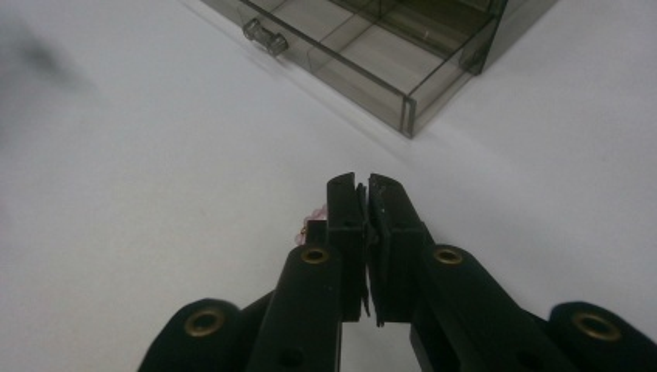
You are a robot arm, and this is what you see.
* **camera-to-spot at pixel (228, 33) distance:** 24.5 cm.
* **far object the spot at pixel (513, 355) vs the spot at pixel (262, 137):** The spot at pixel (262, 137).
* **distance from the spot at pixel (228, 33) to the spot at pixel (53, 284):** 19.0 cm.
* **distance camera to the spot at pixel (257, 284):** 15.4 cm.
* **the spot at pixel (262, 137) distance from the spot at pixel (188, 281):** 8.7 cm.
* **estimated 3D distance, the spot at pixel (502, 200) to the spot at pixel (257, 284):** 12.3 cm.
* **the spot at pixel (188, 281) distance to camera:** 15.8 cm.
